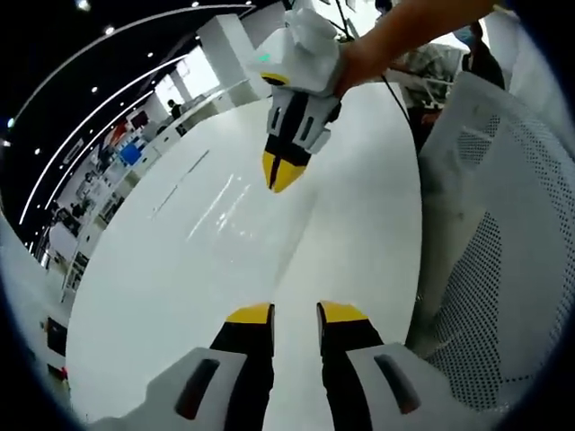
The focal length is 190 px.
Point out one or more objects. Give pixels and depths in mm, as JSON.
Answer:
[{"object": "bare white table", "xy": [180, 269], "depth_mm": 263}]

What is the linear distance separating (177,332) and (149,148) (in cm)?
254.8

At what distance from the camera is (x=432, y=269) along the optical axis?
15.9 centimetres

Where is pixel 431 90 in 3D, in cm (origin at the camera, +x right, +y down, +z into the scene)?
(114.1, -103.5, 97.8)

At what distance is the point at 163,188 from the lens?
20.78 inches

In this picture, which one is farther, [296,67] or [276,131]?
[276,131]

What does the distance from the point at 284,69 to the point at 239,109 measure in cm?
89.3

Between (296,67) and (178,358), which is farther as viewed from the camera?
(178,358)

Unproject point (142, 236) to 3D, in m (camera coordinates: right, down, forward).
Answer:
(-0.396, 0.054, 0.385)

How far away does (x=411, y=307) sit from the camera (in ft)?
0.445

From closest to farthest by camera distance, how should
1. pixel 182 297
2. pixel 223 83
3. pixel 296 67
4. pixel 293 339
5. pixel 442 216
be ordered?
pixel 296 67 → pixel 293 339 → pixel 442 216 → pixel 182 297 → pixel 223 83

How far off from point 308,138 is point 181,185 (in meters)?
0.439

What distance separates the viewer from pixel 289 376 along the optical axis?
0.131m

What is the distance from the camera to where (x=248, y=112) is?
715 mm

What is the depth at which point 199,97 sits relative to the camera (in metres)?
3.408

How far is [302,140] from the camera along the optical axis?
0.187 meters

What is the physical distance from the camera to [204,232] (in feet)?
0.983

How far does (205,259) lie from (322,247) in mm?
174
